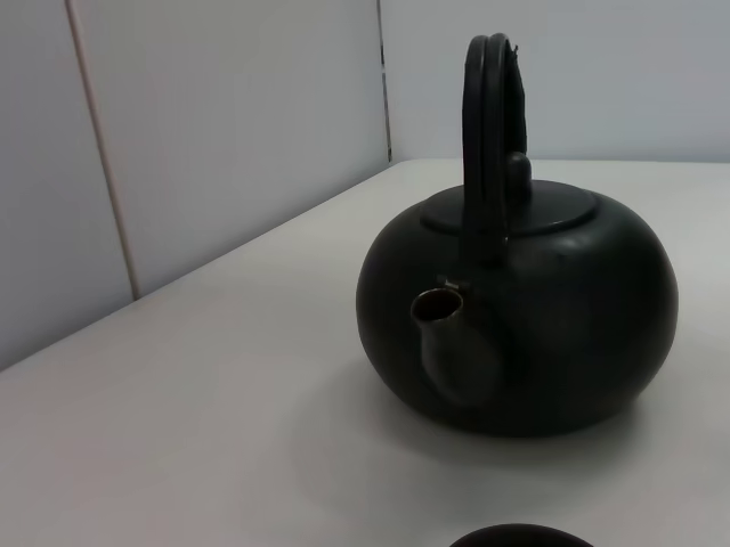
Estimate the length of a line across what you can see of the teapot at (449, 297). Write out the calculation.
Real size ≈ 11.1 cm
Edge pixels: (370, 357), (590, 191)
Apparent size = sqrt((590 - 370)^2 + (357 - 191)^2) = 276 px
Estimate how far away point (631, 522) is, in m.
0.231
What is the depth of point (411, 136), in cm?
75.4
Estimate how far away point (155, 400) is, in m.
0.337
